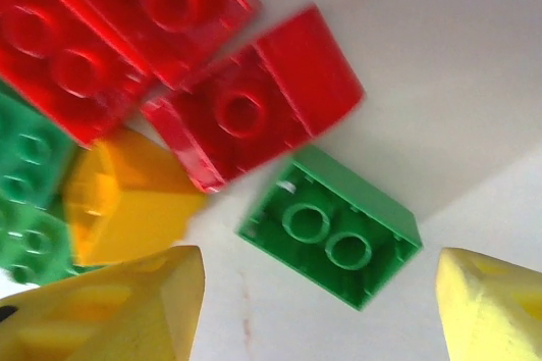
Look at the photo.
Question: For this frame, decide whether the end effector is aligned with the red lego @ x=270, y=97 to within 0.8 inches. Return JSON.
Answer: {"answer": false}

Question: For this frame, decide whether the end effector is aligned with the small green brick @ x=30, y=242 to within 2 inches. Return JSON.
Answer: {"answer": false}

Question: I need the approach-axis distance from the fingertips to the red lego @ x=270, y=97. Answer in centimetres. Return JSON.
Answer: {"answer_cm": 3.2}

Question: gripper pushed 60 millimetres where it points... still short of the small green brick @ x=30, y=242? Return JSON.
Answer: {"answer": false}

